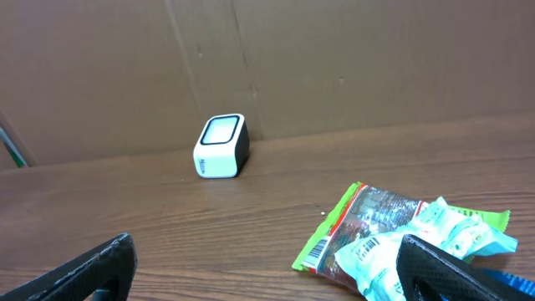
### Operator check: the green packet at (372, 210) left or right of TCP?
right

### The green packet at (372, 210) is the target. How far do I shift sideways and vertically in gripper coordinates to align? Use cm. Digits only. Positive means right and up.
11.9, -11.8

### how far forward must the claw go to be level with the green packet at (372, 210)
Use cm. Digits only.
17.7

